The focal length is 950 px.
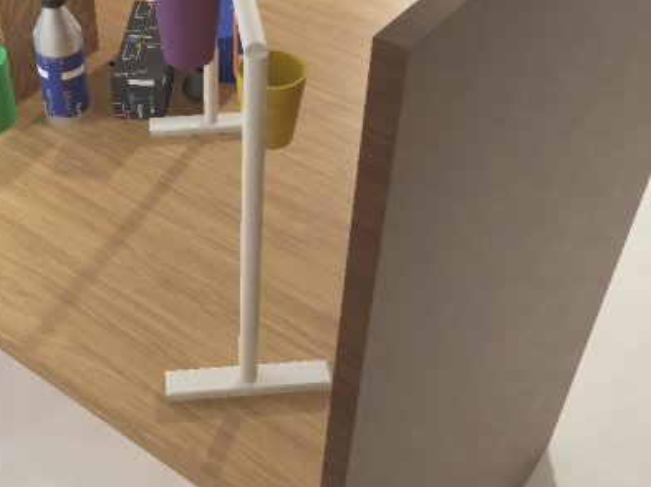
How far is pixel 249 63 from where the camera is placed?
0.671 meters

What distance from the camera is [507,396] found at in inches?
47.50

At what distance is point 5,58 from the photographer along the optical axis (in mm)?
1153

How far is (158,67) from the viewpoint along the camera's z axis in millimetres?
1210

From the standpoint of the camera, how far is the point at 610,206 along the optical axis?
1.255 meters

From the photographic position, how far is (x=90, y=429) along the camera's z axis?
188.2cm
